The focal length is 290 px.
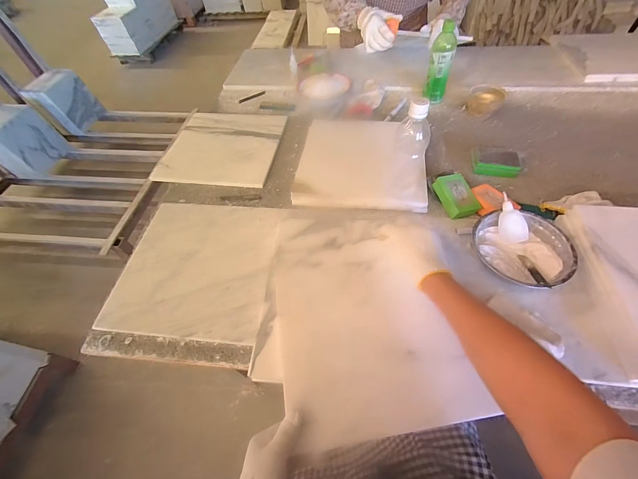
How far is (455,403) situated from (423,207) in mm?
371

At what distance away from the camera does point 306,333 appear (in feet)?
1.468

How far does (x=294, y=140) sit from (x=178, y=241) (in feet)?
1.350

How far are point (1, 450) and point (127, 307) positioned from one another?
98.1cm

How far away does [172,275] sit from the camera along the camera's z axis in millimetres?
558

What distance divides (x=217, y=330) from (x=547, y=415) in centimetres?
45.2

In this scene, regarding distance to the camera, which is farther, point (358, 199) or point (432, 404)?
point (358, 199)

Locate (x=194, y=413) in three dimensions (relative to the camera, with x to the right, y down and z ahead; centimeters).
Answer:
(-52.8, 73.4, 122.1)

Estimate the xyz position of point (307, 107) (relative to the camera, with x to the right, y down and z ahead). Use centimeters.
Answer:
(-3.8, -40.5, 88.7)

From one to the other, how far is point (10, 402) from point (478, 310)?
144.3cm

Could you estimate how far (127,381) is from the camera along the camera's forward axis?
1194 mm

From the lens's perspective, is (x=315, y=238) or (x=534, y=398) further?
(x=315, y=238)

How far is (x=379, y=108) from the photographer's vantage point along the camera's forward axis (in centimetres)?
86.4

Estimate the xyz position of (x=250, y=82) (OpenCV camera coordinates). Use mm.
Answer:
(-238, -538, 990)

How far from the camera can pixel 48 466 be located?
99.2 cm

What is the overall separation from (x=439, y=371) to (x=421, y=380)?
0.027 meters

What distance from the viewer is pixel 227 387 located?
4.208 feet

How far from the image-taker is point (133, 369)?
3.984 ft

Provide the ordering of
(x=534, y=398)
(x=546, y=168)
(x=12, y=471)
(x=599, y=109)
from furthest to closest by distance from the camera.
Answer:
(x=12, y=471)
(x=599, y=109)
(x=546, y=168)
(x=534, y=398)

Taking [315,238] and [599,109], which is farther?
[599,109]

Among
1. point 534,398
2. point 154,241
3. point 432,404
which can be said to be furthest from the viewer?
point 154,241

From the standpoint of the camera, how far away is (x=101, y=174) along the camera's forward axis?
174.2 cm

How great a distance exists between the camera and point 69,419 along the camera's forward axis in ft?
3.556
